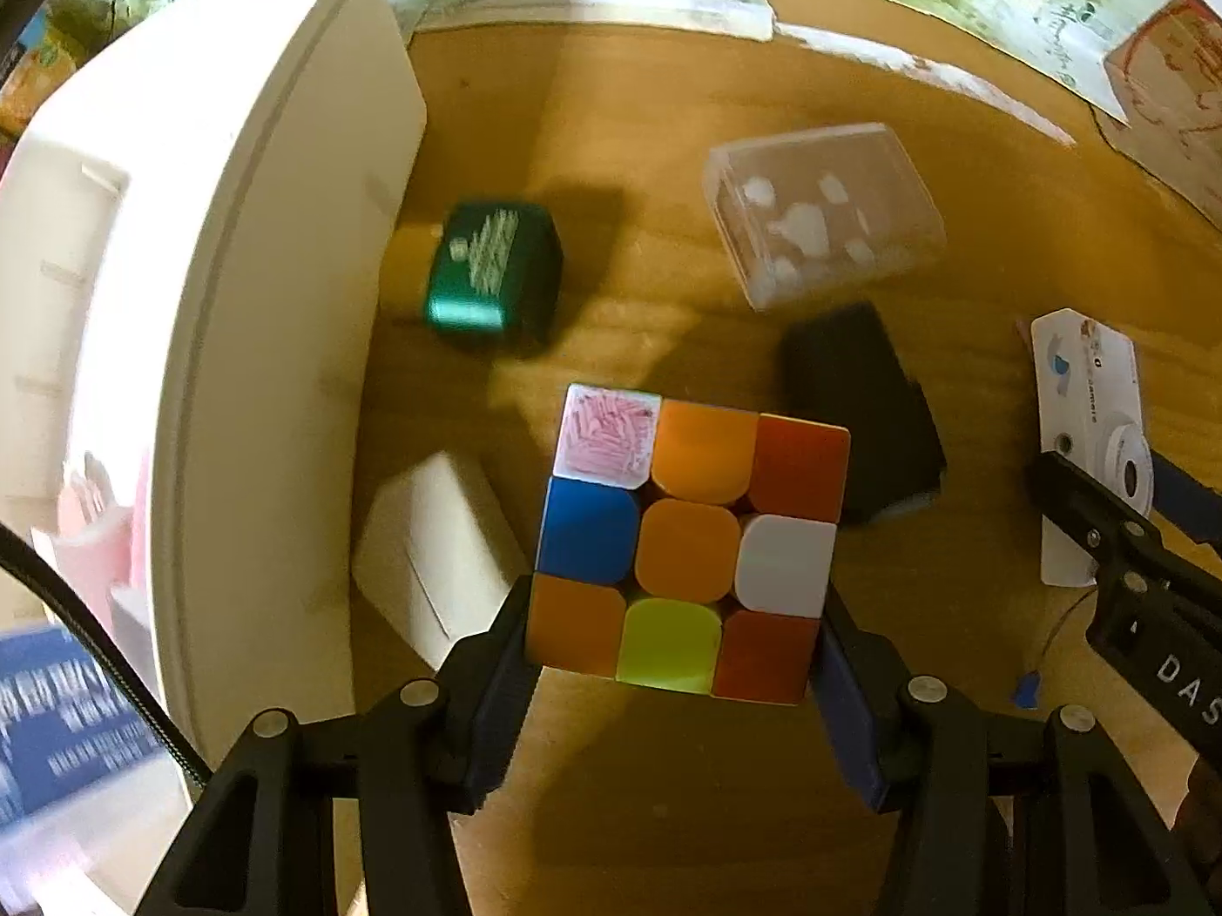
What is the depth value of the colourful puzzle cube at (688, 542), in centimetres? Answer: About 9.0 cm from the camera.
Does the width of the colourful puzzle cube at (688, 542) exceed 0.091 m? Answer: no
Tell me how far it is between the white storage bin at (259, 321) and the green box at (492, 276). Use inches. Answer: 2.1 in
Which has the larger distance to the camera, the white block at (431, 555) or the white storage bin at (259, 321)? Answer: The more distant is the white block.
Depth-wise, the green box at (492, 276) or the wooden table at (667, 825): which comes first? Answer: The green box sits closer.
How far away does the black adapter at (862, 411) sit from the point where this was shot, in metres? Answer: Roughly 0.127 m from the viewpoint.
